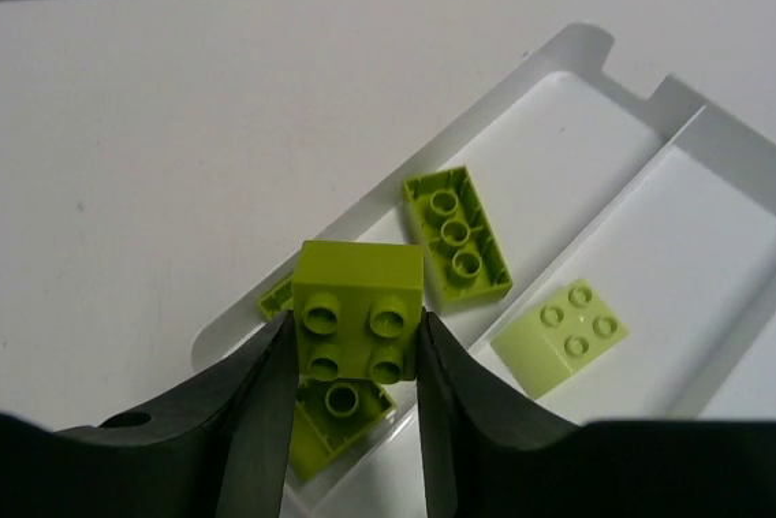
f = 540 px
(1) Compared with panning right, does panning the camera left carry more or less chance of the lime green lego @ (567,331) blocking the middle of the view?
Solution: less
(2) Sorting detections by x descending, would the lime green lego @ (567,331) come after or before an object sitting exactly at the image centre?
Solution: before
